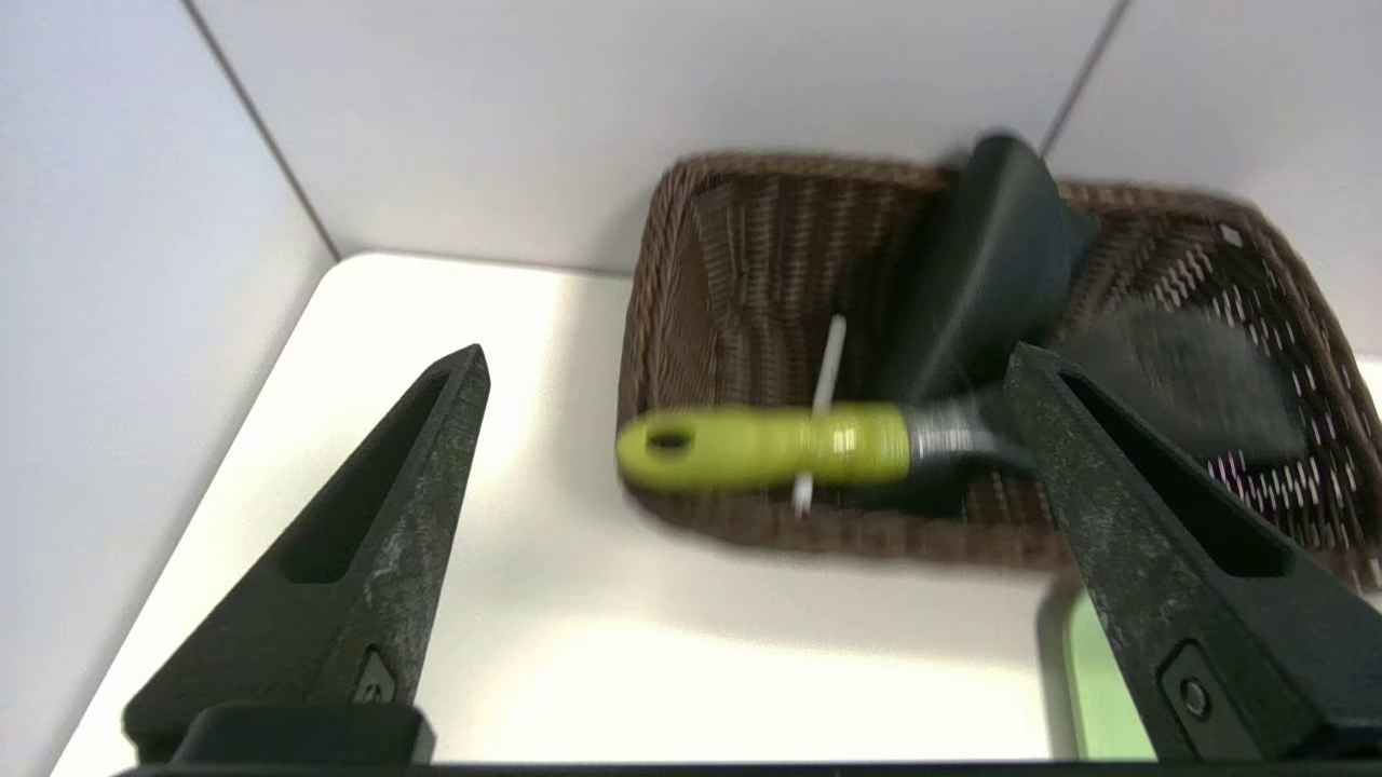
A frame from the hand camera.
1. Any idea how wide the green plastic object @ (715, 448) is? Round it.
Probably around 1 in.
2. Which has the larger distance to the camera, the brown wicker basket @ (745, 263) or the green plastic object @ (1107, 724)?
The brown wicker basket is further.
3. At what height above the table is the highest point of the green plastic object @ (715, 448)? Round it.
It reaches 5 in.
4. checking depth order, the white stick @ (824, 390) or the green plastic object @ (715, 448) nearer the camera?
The nearer one is the green plastic object.
